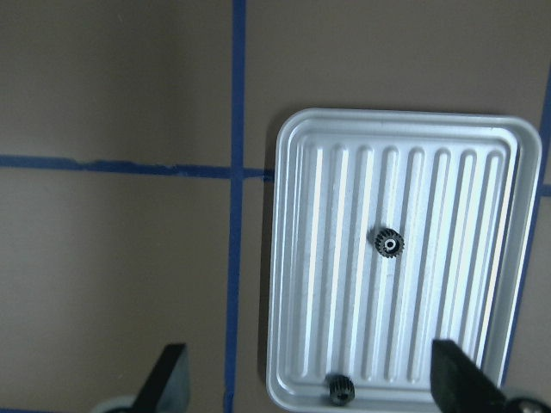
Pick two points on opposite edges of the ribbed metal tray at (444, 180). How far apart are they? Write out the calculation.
True span ~ 20.1 cm
Endpoints: (272, 258), (520, 269)
Span in the image = sqrt((520 - 272)**2 + (269 - 258)**2) = 248 px
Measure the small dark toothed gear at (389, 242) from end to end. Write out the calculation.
True span ~ 2.3 cm
Endpoints: (379, 232), (399, 253)
Span in the image = sqrt((399 - 379)**2 + (253 - 232)**2) = 29 px
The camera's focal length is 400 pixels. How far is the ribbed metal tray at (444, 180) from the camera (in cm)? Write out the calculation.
Distance = focal length * true span / span in the image = 400 * 20.1 / 248 = 32.4 cm
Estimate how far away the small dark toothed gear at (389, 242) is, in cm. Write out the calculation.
Distance = focal length * true span / span in the image = 400 * 2.3 / 29 = 31.7 cm
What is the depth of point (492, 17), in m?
0.292
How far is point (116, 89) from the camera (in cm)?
31.0
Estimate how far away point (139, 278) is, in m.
0.343
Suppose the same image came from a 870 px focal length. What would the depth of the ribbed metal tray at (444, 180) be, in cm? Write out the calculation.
Distance = focal length * true span / span in the image = 870 * 20.1 / 248 = 70.5 cm
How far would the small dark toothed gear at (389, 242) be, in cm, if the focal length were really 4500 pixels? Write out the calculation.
Distance = focal length * true span / span in the image = 4500 * 2.3 / 29 = 356.9 cm
